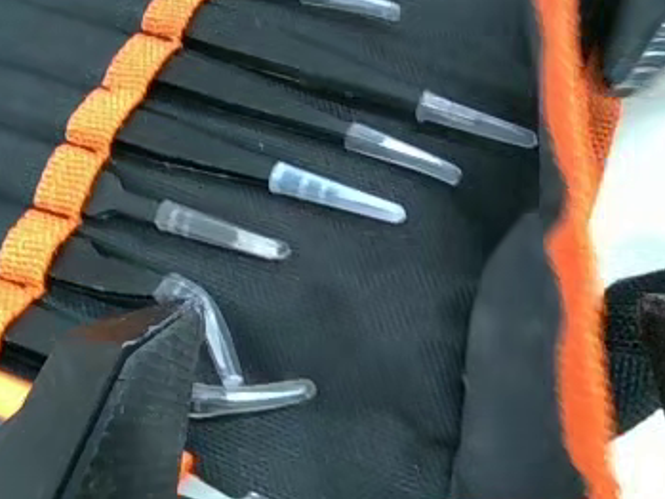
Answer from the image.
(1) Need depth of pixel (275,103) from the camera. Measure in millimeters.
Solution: The estimated depth of pixel (275,103) from the camera is 162 millimeters.
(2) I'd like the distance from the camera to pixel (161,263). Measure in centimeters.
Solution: Pixel (161,263) is at a depth of 14.8 centimeters.
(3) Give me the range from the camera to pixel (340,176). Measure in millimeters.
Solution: The range from the camera to pixel (340,176) is 154 millimeters.
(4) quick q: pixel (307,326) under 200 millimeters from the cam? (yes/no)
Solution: Yes.
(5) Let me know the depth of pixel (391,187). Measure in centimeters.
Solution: Pixel (391,187) has a depth from the camera of 15.2 centimeters.
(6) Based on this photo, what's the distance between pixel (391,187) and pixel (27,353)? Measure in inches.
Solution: The distance separating pixel (391,187) and pixel (27,353) is roughly 3.0 inches.
